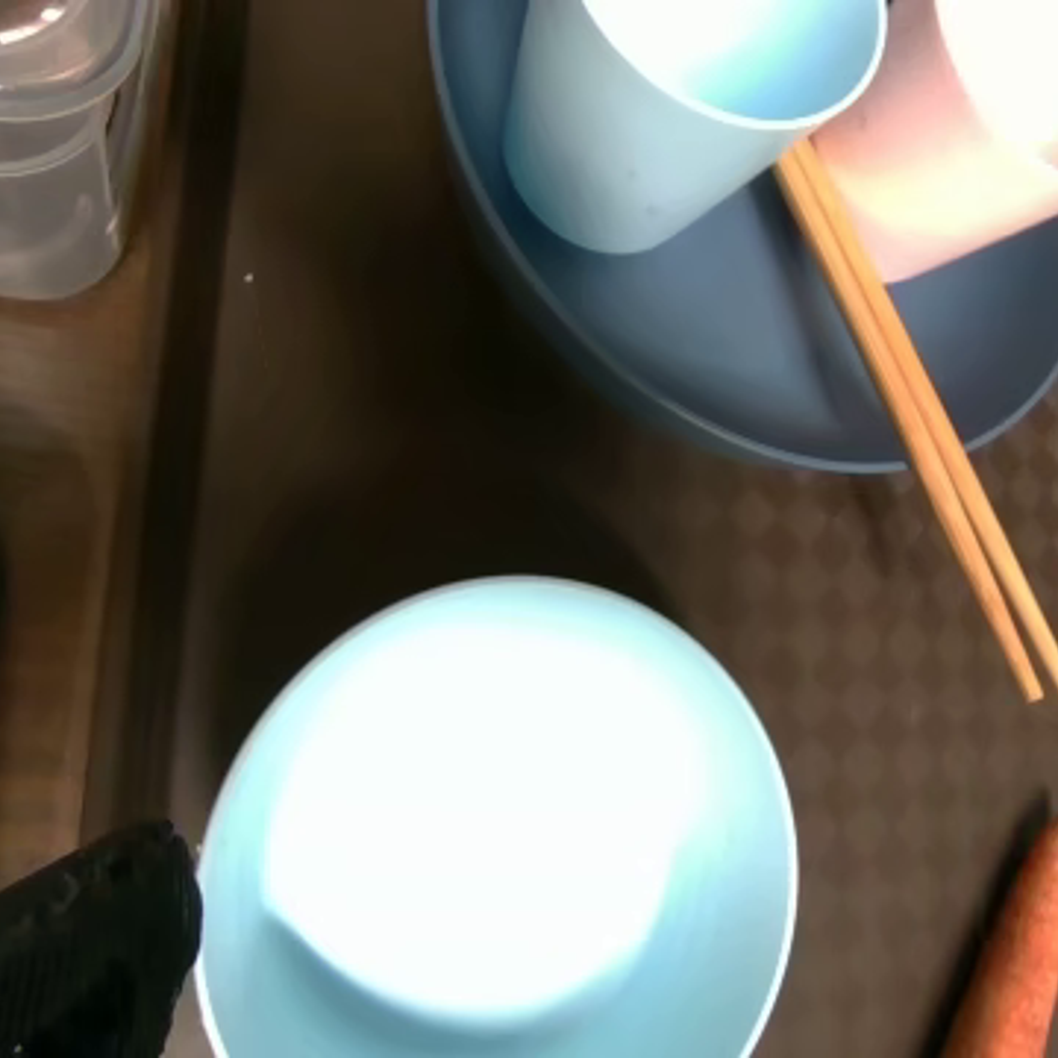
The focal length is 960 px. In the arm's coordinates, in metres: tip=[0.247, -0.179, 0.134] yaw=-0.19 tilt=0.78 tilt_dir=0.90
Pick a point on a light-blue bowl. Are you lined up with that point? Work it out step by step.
Light-blue bowl: pixel (501, 862)
Going straight down, the gripper lands at: (380, 795)
Error right in the image: about 0.029 m
Error up in the image: about -0.016 m
Image right, in the arm's axes = (cos(yaw), sin(yaw)) = (cos(-0.19), sin(-0.19)) = (0.982, -0.189)
Image up, in the arm's axes = (-sin(yaw), cos(yaw)) = (0.189, 0.982)
Move = error right * image right + error up * image up = 0.029 * (0.982, -0.189) + (-0.016) * (0.189, 0.982) = (0.025, -0.021) m
New position = tip + move = (0.247, -0.179) + (0.025, -0.021) = (0.272, -0.200) m
Length of the move = sqrt(0.025^2 + (-0.021)^2) = 0.033 m
Lined up (within 0.02 m)? 0.033 >= 0.02, so no
